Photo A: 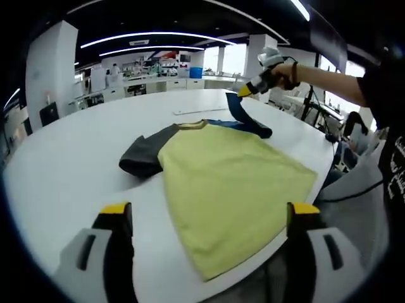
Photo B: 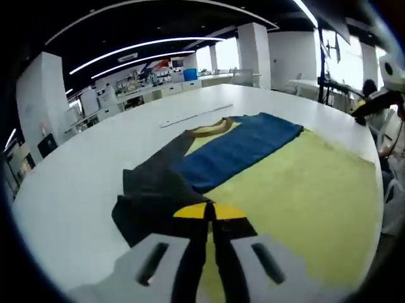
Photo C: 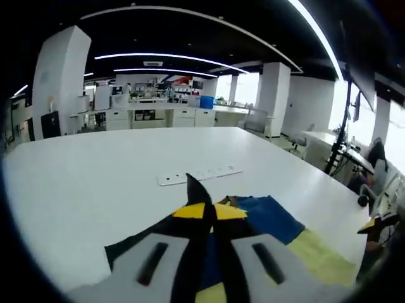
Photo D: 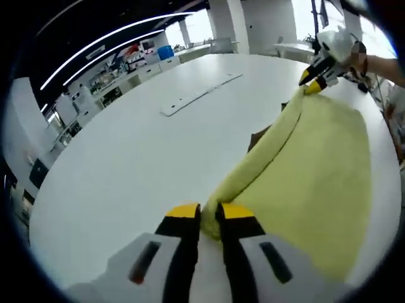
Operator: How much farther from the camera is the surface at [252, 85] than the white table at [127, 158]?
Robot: 96 millimetres more distance.
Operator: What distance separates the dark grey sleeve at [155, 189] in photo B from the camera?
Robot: It's about 166 millimetres away.
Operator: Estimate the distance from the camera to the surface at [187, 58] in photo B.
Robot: Somewhere near 6081 millimetres.
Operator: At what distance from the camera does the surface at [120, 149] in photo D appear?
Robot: 250 millimetres, roughly.
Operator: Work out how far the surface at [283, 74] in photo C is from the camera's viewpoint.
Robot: It's 3493 millimetres away.
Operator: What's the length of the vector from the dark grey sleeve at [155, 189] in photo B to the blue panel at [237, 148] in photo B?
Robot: That's roughly 158 millimetres.
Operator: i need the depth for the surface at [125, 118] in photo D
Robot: The camera is 362 millimetres from the surface at [125, 118] in photo D.
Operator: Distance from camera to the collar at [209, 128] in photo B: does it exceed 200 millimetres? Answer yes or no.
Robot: yes
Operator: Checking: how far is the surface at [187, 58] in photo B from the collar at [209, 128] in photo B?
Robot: That's roughly 7650 millimetres.
